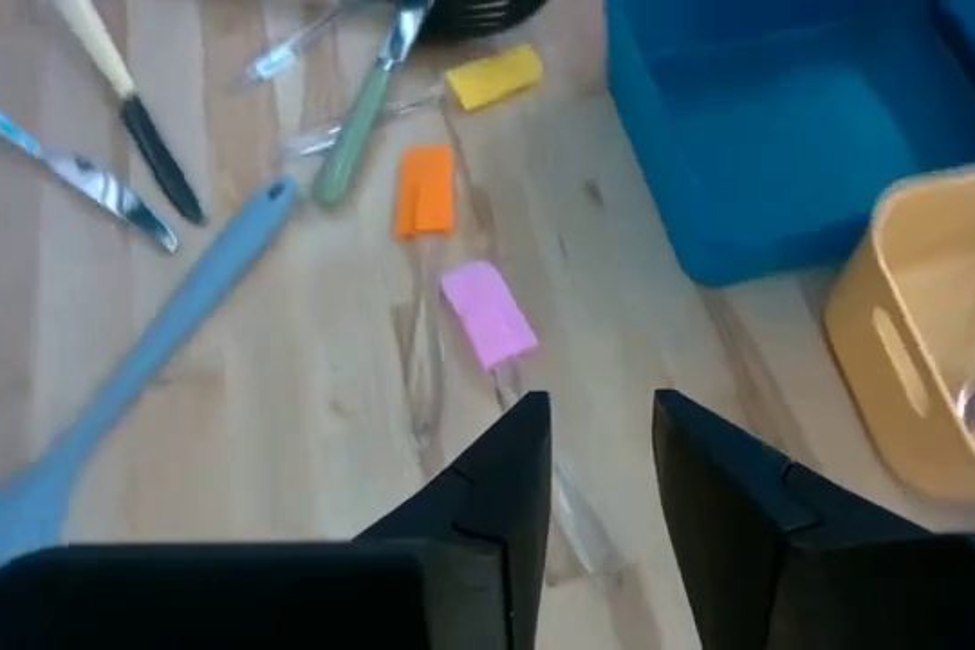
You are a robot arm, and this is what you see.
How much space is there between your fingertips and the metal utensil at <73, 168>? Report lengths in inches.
15 inches
